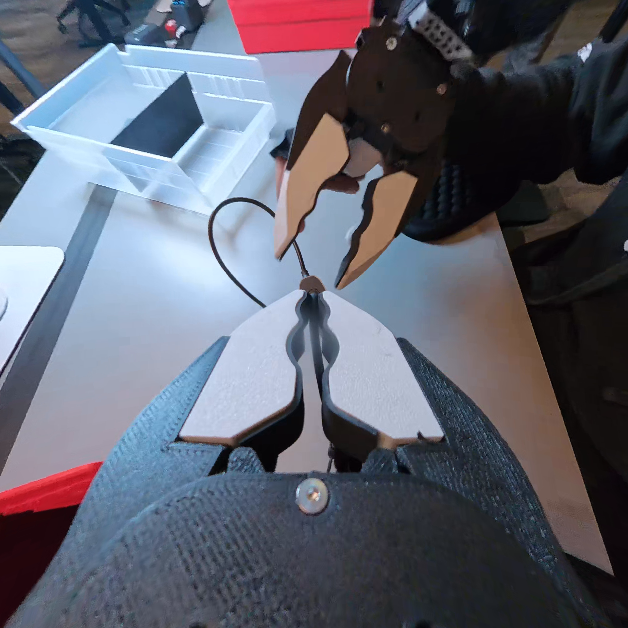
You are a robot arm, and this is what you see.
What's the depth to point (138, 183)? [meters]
Close to 0.390m.
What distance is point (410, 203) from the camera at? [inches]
7.4in from the camera.
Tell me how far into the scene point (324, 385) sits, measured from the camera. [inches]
It's about 3.1in away.
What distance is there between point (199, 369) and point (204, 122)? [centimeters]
Looks like 56.7cm.
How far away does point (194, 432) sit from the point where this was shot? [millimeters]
Roughly 65mm.
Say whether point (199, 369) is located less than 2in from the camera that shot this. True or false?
False.
